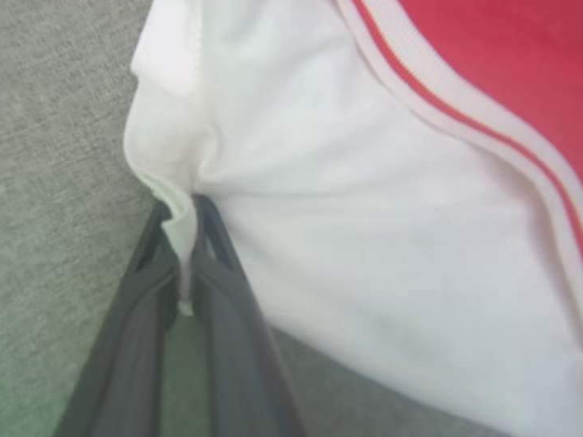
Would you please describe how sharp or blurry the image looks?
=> The image looks rather soft and slightly blurry overall.
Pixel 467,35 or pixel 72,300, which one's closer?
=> pixel 72,300
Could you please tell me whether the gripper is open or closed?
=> Closed, pinching something.
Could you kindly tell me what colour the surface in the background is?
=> The surface in the background is grey, with a slight greenish tint in places.
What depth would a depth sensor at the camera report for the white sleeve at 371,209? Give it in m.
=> approximately 0.104 m
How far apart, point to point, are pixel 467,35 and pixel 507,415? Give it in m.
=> approximately 0.095 m
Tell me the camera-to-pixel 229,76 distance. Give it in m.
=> approximately 0.097 m
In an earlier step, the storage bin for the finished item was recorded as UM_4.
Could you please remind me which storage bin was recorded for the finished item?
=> The storage bin recorded for the finished item was UM_4.
